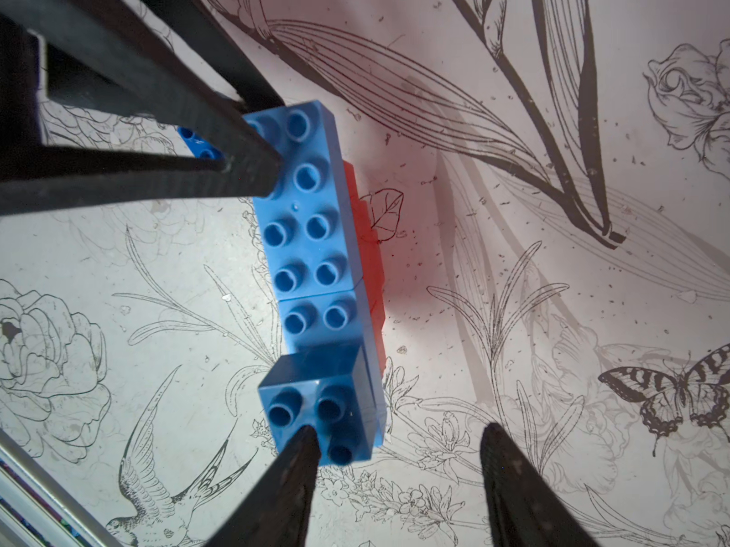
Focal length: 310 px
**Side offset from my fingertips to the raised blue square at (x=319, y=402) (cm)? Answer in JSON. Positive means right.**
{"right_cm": -2.6}

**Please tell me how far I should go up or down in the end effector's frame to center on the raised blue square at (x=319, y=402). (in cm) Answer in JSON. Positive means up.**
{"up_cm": 1.1}

